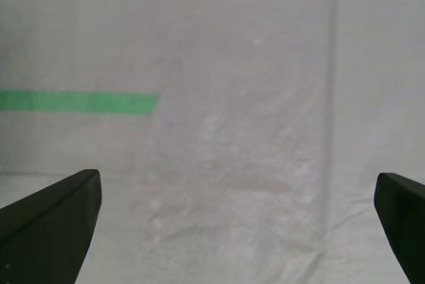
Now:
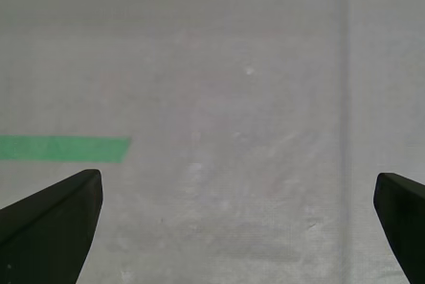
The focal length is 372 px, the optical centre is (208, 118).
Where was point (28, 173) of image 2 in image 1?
[73, 122]
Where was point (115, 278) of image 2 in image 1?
[146, 205]
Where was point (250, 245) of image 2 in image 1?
[253, 179]
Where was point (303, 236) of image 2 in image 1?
[294, 173]
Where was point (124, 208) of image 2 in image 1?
[153, 151]
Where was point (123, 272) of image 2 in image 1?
[152, 201]
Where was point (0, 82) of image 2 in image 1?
[47, 46]
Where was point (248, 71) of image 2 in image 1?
[255, 41]
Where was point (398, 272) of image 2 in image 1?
[365, 201]
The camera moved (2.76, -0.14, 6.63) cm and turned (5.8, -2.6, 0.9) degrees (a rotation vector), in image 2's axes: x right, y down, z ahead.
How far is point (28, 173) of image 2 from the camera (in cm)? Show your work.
Match in image 1: (73, 122)
Lens distortion: small
Corrected for the turn = (73, 122) rotated by (-5.8, 2.6, -0.9) degrees = (91, 161)
Shift in x = 91 − 28 = 63 px
Pixels from centre = 91 − 208 = -117 px
Depth = (focal length × move right − pixels from centre × move ahead) ÷ shift = (372 × 2.76 − (-117) × 6.63) ÷ 63 = (1026.72 − (-775.71)) ÷ 63 = 1802.43 ÷ 63 = 28.6 cm
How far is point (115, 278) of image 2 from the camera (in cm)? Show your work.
Match in image 1: (146, 205)
Lens distortion: small
Corrected for the turn = (146, 205) rotated by (-5.8, 2.6, -0.9) degrees = (163, 246)
Shift in x = 163 − 115 = 48 px
Pixels from centre = 163 − 208 = -45 px
Depth = (focal length × move right − pixels from centre × move ahead) ÷ shift = (372 × 2.76 − (-45) × 6.63) ÷ 48 = (1026.72 − (-298.35)) ÷ 48 = 1325.07 ÷ 48 = 27.6 cm
